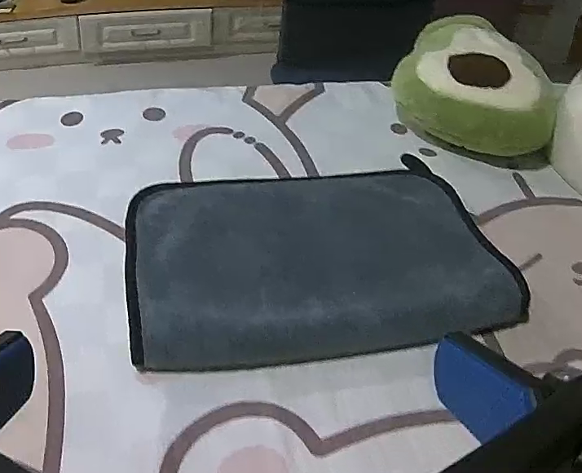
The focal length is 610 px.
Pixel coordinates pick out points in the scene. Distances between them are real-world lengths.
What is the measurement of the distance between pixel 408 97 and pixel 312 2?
719mm

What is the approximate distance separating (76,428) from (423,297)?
25.7 centimetres

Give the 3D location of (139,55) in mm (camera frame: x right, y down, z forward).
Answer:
(-543, -652, 2090)

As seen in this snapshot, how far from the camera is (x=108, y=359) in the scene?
0.40 meters

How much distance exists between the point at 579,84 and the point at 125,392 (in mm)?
525

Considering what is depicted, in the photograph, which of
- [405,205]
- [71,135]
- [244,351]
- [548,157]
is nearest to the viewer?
[244,351]

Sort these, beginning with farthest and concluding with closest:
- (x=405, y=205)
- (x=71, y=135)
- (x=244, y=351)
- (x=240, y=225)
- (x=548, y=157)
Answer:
(x=548, y=157) → (x=71, y=135) → (x=405, y=205) → (x=240, y=225) → (x=244, y=351)

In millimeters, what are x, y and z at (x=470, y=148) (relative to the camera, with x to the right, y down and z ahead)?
(183, -86, 594)

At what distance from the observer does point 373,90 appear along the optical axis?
68.6 cm

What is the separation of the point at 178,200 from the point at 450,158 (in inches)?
11.03

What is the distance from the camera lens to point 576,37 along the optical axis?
7.923 feet

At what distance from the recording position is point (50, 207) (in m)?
0.50

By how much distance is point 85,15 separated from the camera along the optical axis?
6.334ft

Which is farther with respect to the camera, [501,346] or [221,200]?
[221,200]

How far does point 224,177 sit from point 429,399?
27.1 centimetres

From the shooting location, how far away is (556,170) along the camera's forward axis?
61.1 centimetres

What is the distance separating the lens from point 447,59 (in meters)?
0.59

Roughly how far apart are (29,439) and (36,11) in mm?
1935

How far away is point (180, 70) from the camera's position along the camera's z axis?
2085 mm

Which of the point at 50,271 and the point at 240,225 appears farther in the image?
the point at 240,225

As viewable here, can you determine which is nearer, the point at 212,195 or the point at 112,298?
the point at 112,298

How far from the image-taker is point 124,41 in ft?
6.69

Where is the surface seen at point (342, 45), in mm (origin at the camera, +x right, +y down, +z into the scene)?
(120, -424, 1313)
